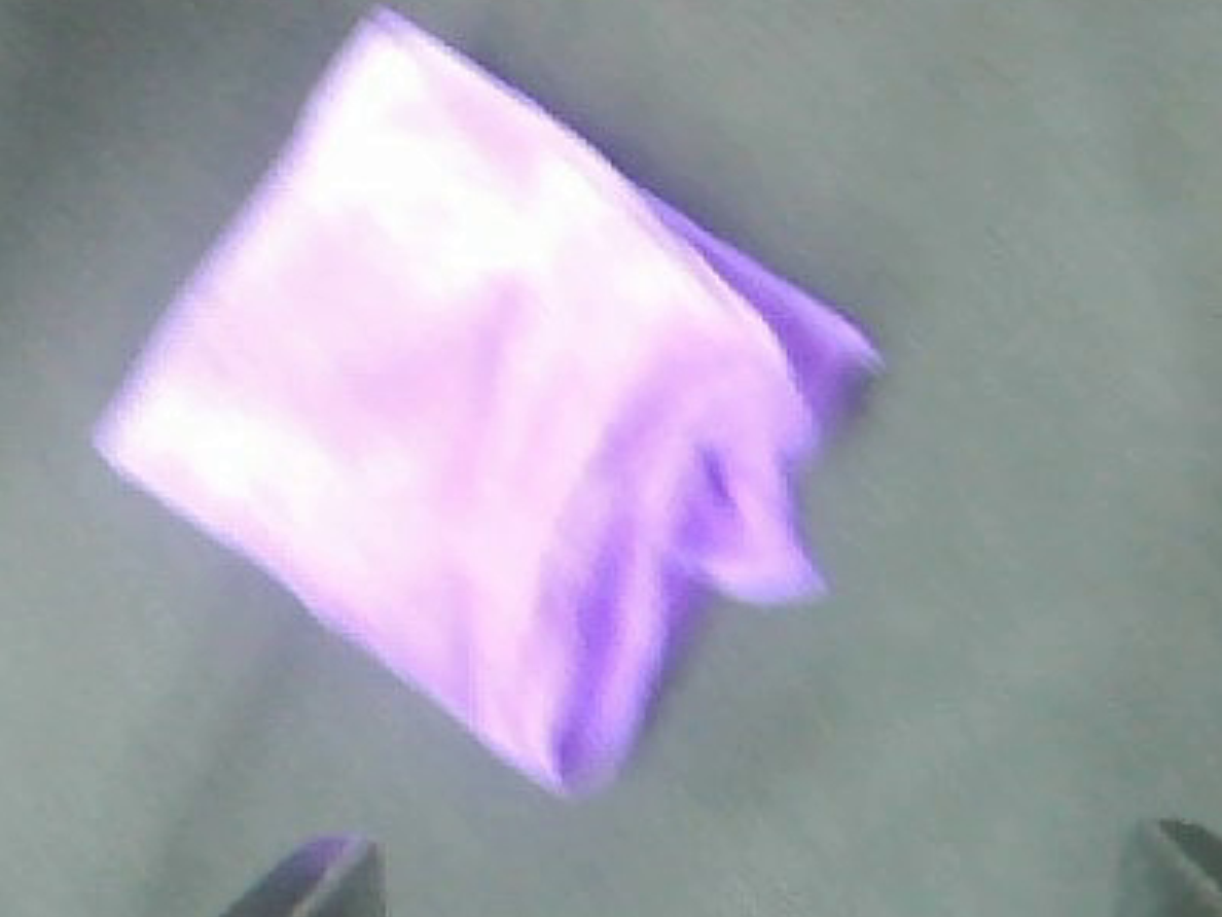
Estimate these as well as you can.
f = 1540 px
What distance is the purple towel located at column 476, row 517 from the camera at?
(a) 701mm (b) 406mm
b
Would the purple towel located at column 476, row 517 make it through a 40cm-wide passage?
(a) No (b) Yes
b
